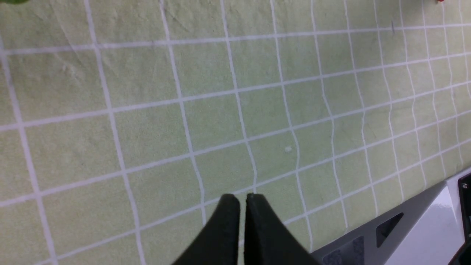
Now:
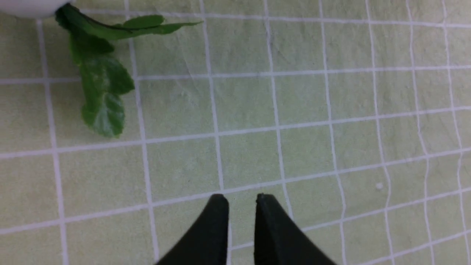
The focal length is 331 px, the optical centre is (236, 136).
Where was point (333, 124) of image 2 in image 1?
[239, 93]
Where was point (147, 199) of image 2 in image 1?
[32, 189]
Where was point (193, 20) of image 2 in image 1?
out of view
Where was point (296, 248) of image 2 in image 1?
on the gripper
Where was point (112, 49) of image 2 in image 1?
out of view
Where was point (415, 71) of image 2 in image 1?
[317, 36]
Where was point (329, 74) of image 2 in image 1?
[231, 42]
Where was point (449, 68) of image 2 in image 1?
[349, 32]
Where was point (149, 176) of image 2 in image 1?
[32, 162]
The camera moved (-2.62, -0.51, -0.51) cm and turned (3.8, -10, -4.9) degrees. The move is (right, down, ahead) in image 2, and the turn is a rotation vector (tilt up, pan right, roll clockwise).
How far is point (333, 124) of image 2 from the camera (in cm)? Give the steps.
Match in image 1: (239, 93)
Lens distortion: small
Corrected for the turn = (239, 93) rotated by (-3.8, 10, 4.9) degrees = (300, 118)
Shift in x = 300 - 333 = -33 px
Pixels from centre = 300 - 236 = 64 px
Depth = (focal length · move right - pixels from centre · move ahead) / shift = (331 · (-2.62) - 64 · (-0.51)) / (-33) = (-867.22 - (-32.64)) / (-33) = -834.58 / (-33) = 25.3 cm
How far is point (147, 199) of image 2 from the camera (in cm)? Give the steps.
Match in image 1: (32, 189)
Lens distortion: small
Corrected for the turn = (32, 189) rotated by (-3.8, 10, 4.9) degrees = (99, 192)
Shift in x = 99 - 147 = -48 px
Pixels from centre = 99 - 236 = -137 px
Depth = (focal length · move right - pixels from centre · move ahead) / shift = (331 · (-2.62) - (-137) · (-0.51)) / (-48) = (-867.22 - 69.87) / (-48) = -937.09 / (-48) = 19.5 cm
